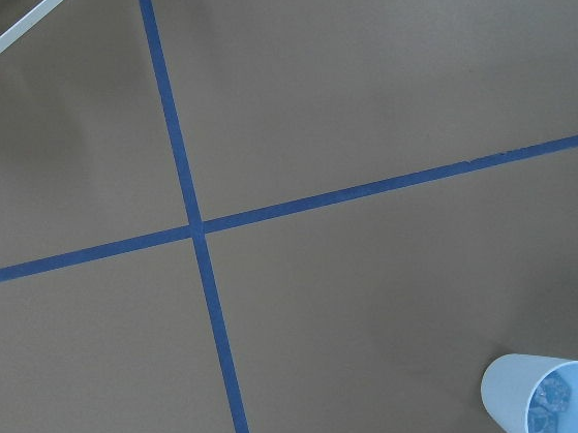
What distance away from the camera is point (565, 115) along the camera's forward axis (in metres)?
0.418

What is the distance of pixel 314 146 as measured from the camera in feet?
1.299

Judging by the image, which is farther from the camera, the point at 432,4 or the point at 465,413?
the point at 432,4

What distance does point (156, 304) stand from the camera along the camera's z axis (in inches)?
14.71

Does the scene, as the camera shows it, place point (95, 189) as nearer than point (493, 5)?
Yes

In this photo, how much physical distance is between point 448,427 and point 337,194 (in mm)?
206

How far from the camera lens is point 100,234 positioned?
0.375 m

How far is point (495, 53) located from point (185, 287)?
0.332m

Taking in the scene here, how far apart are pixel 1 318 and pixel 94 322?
68 mm

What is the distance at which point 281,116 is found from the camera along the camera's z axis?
1.299 ft

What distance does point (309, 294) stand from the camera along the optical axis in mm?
384

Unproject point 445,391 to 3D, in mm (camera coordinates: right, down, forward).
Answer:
(125, 140, 387)

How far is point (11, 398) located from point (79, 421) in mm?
52

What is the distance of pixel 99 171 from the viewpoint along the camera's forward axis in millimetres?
379

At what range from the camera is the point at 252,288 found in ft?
1.250

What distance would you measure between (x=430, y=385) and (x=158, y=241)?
24.5cm

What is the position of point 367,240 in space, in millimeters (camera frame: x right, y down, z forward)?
(64, 19, 393)

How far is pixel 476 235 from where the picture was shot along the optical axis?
15.77 inches

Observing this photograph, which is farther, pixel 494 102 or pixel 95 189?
pixel 494 102

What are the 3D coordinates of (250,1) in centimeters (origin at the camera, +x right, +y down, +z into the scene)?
(-3.2, -18.1, 40.3)

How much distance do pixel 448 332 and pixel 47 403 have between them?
313 mm
